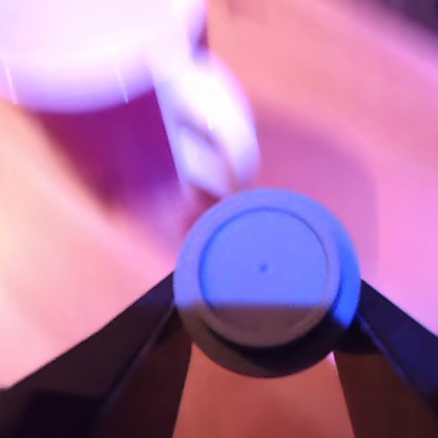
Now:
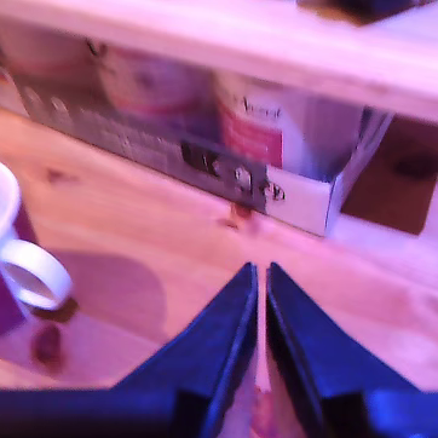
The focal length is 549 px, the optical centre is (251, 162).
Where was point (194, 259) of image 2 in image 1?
[425, 155]
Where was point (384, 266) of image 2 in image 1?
out of view
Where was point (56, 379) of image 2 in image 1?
hidden
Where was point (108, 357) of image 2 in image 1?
hidden
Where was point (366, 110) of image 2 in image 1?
out of view
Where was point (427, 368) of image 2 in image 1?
out of view
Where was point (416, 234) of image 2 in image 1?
out of view
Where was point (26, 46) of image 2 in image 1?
out of view
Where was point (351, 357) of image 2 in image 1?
on the gripper
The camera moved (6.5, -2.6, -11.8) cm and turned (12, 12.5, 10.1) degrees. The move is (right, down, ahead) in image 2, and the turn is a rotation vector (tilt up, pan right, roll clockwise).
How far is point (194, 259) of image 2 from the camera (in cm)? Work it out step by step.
Same point in image 1: (425, 155)
Lens distortion: small
With the camera's turn undone = (425, 155) rotated by (-12, -12.5, -10.1) degrees = (308, 250)
Shift in x = 308 - 194 = 114 px
Pixels from centre = 308 - 251 = 57 px
Depth = (focal length * move right - pixels from centre * move ahead) / shift = (549 * 6.5 - 57 * (-11.8)) / 114 = (3568.5 - (-672.6)) / 114 = 4241.1 / 114 = 37.2 cm
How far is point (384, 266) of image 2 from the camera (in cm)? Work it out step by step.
Same point in image 1: out of view, so can't triangulate
Depth by eye: about 37.1 cm
